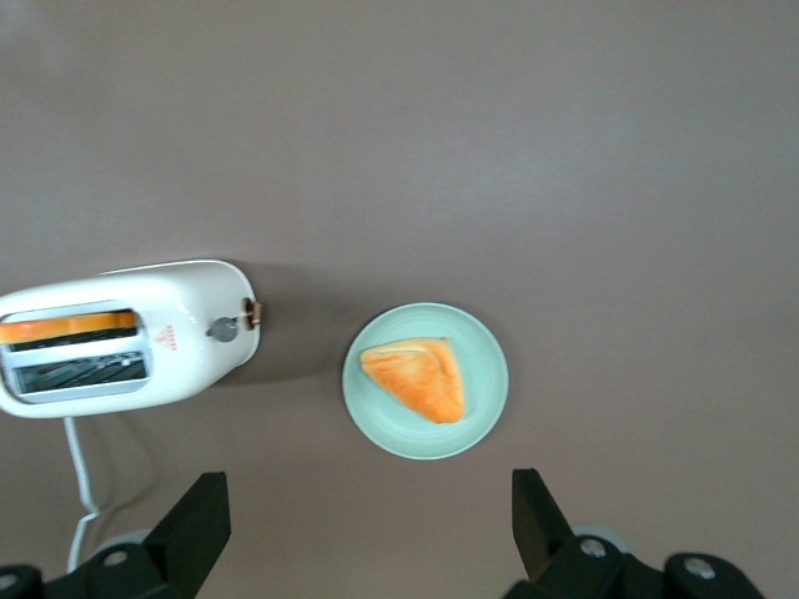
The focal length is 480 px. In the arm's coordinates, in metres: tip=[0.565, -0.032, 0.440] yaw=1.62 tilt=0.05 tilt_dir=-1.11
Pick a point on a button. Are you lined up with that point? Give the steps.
Button: pixel (221, 331)
Where the gripper would land: (414, 291)
Gap right in the picture ≈ -0.179 m
Gap up in the picture ≈ -0.017 m
Picture right, in the arm's axes = (cos(yaw), sin(yaw)) = (cos(1.62), sin(1.62)) = (-0.049, 0.999)
Picture up, in the arm's axes = (-sin(yaw), cos(yaw)) = (-0.999, -0.049)
Move = gap right · picture right + gap up · picture up = -0.179 · (-0.049, 0.999) + (-0.017) · (-0.999, -0.049) = (0.026, -0.178) m
Goal = tip + move = (0.565, -0.032) + (0.026, -0.178) = (0.591, -0.210) m
Distance to move = √(0.026² + (-0.178)²) = 0.180 m
Lined up (within 0.02 m)? 0.180 ≥ 0.02, so no
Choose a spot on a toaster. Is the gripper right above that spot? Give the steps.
Toaster: pixel (125, 350)
Where the gripper would land: (414, 291)
Gap right in the picture ≈ -0.270 m
Gap up in the picture ≈ -0.033 m
Picture right, in the arm's axes = (cos(yaw), sin(yaw)) = (cos(1.62), sin(1.62)) = (-0.049, 0.999)
Picture up, in the arm's axes = (-sin(yaw), cos(yaw)) = (-0.999, -0.049)
Move = gap right · picture right + gap up · picture up = -0.270 · (-0.049, 0.999) + (-0.033) · (-0.999, -0.049) = (0.046, -0.268) m
Goal = tip + move = (0.565, -0.032) + (0.046, -0.268) = (0.611, -0.300) m
Distance to move = √(0.046² + (-0.268)²) = 0.272 m
Lined up (within 0.02 m)? 0.272 ≥ 0.02, so no
